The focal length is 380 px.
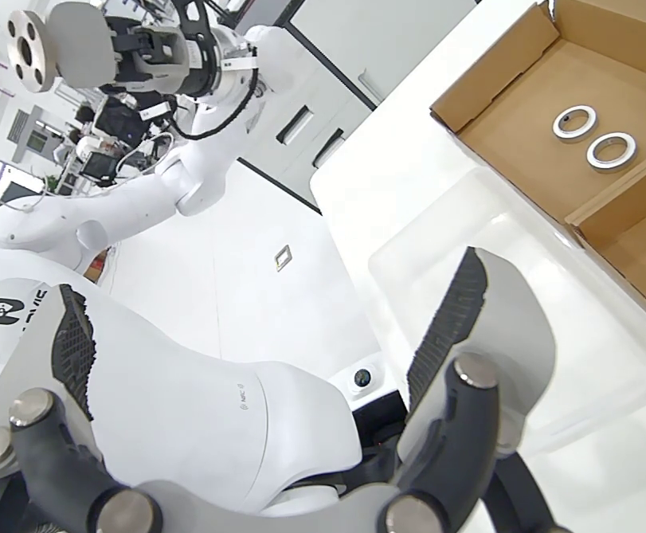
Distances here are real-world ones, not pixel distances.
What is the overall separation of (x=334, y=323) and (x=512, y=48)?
1.315 metres

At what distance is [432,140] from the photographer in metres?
0.712

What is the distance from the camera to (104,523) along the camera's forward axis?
2.00 inches

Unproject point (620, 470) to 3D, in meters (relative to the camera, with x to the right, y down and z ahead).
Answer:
(0.279, 0.192, 0.373)

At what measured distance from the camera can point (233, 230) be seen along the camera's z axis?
112.04 inches

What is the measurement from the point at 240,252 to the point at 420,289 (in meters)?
2.162

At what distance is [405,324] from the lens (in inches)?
23.66

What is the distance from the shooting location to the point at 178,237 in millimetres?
3582

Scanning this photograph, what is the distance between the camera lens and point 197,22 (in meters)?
0.350

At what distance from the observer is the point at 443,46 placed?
31.12 inches

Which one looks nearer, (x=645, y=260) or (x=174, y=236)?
(x=645, y=260)

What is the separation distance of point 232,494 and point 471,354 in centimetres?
48.2

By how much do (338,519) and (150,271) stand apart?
4.005 meters

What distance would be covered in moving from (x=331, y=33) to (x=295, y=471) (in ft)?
3.003

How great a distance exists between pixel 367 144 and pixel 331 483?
2.187 ft

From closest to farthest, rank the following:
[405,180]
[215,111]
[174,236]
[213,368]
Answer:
[215,111], [213,368], [405,180], [174,236]

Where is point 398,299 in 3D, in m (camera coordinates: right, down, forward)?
(0.113, 0.051, 0.627)

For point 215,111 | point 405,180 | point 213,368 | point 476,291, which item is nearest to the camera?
point 476,291

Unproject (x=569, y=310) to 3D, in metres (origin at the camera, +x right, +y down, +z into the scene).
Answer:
(0.276, 0.049, 0.457)

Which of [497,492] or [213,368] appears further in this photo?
[213,368]

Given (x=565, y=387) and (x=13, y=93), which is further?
(x=13, y=93)

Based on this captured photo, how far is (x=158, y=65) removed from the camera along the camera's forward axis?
1.005 feet

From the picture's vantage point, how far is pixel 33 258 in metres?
0.399
